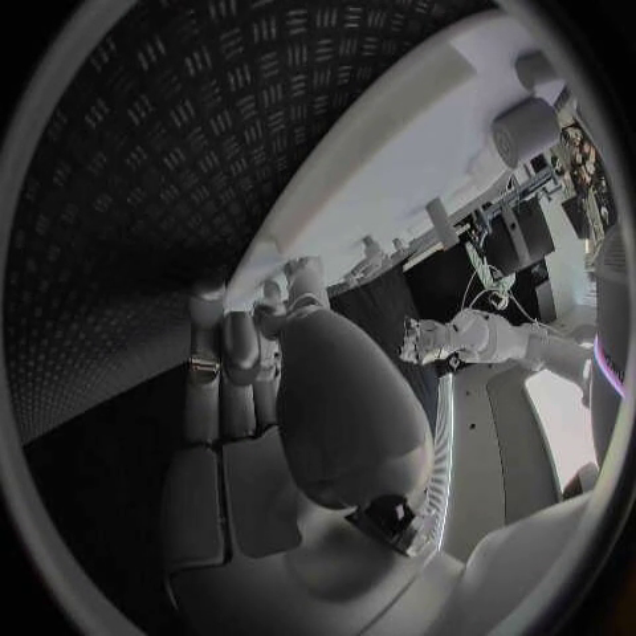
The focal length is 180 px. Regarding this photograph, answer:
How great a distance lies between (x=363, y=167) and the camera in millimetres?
57

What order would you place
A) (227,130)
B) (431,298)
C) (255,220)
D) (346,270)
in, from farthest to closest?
(431,298) → (346,270) → (255,220) → (227,130)

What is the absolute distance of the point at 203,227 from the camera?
0.225ft

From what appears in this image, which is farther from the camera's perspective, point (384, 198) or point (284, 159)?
point (384, 198)

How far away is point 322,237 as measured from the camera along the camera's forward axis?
0.309ft

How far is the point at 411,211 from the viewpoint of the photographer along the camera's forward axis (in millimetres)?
125

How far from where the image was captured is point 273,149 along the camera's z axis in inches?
2.19

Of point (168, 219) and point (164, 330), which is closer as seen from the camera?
point (168, 219)

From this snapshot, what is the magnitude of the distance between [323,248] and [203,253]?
7.2cm

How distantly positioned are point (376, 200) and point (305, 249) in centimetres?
4.5

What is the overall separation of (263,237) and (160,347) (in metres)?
0.145

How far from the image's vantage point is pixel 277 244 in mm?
87

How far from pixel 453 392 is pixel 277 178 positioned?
3.045 metres

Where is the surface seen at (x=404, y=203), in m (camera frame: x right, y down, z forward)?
(0.063, -0.063, 0.104)

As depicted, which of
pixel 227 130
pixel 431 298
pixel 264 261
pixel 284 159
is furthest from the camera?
pixel 431 298

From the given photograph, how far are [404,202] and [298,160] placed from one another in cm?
7.7

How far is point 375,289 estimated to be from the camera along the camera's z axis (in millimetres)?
1573

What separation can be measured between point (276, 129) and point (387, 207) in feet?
0.255

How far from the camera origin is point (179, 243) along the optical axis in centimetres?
6.6

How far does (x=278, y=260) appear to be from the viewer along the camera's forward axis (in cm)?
12.2

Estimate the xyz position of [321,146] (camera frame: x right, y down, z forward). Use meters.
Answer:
(0.003, -0.057, 0.061)

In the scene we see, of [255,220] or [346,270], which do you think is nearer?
[255,220]

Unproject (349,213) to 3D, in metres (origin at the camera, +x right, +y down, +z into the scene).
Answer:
(0.018, -0.043, 0.085)
